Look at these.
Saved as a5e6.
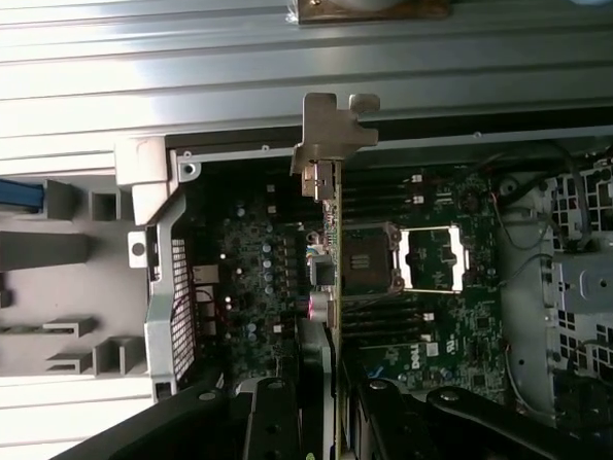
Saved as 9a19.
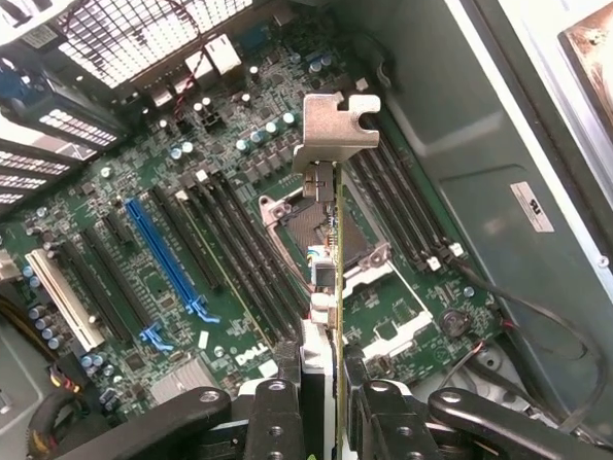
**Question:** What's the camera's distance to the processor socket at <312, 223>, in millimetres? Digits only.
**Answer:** 316

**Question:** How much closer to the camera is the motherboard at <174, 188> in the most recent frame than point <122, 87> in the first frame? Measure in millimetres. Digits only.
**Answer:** 111

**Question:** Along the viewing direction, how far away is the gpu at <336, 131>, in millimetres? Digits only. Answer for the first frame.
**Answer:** 133

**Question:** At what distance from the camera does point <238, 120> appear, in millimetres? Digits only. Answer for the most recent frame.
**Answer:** 312

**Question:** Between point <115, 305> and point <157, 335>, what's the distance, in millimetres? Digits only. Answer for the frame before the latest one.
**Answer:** 191

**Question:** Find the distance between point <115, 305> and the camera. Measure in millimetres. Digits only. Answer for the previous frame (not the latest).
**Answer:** 414

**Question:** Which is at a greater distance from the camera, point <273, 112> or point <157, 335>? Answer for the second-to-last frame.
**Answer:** point <273, 112>

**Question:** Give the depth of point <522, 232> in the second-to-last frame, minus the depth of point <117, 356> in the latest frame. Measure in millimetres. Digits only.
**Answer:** 119

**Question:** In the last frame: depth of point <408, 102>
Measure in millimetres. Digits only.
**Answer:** 291

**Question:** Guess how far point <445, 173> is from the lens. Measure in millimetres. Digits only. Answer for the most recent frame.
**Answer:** 293

